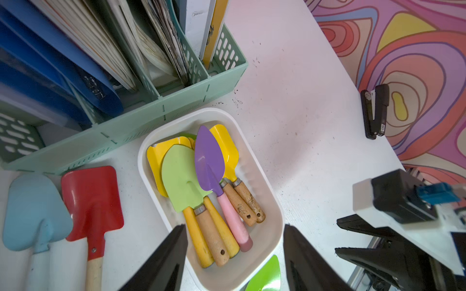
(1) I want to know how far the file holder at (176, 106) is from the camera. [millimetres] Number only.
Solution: 269
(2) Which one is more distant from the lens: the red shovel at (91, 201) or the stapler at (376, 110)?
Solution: stapler
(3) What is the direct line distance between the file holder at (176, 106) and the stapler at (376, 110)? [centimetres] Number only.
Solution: 57.1
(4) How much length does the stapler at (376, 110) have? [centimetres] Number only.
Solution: 14.3
